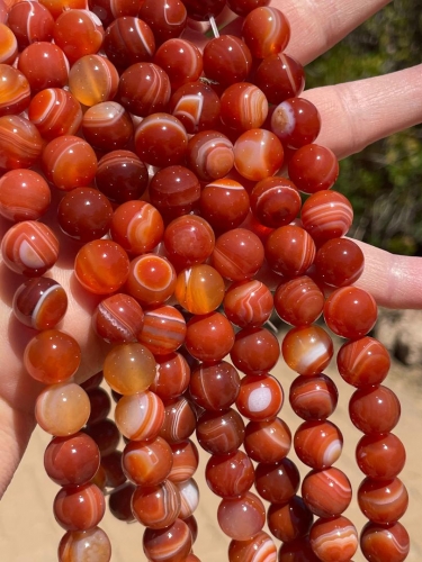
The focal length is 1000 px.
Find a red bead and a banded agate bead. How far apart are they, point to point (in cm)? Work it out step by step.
Red bead: pixel (101, 266), depth ≈ 24.4 cm
Banded agate bead: pixel (52, 356), depth ≈ 24.1 cm
Gap across the image ≈ 2.5 cm
Depth gap = 24.4 - 24.1 = 0.3 cm
Straight-line distance = √(gap across the image² + depth gap²) = √(2.5² + 0.3²) = 2.5 cm
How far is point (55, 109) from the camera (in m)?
0.256
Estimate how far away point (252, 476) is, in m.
0.257
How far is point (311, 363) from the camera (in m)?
0.254
